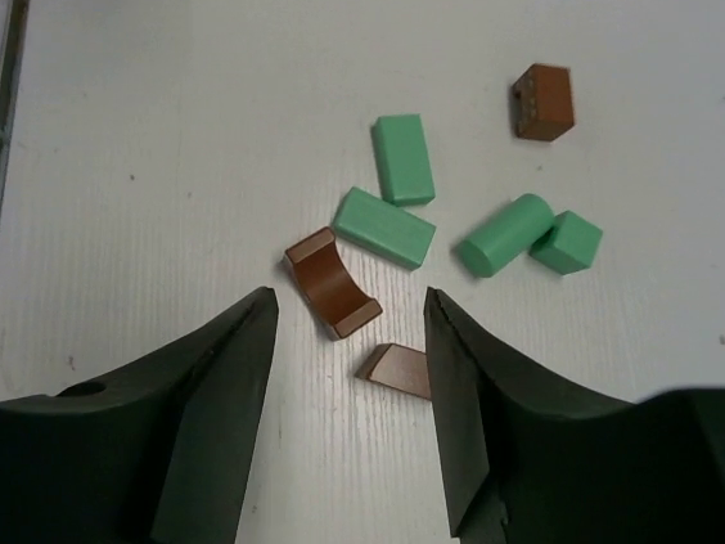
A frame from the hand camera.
> What's the depth of the green cube at [566, 250] in this frame?
A: 32 cm B: 18 cm
A
> Would a ruler show the green cube at [566, 250] as wider than 1.7 cm?
A: Yes B: No
A
> How wide does the hand have to open to take the green cylinder at [522, 221]?
A: 10 cm B: 4 cm C: 6 cm D: 3 cm
D
> I'd like to know the width of the brown block at [543, 90].
A: 2 cm B: 4 cm
B
> is the green rectangular block at [377, 225] thinner than 1.4 cm across
A: No B: Yes
A
> Next: overall length of the green rectangular block at [377, 225].
A: 3 cm B: 11 cm C: 20 cm D: 6 cm
D
> What's the end-to-end length of the brown block at [543, 90]?
A: 5 cm B: 3 cm
A
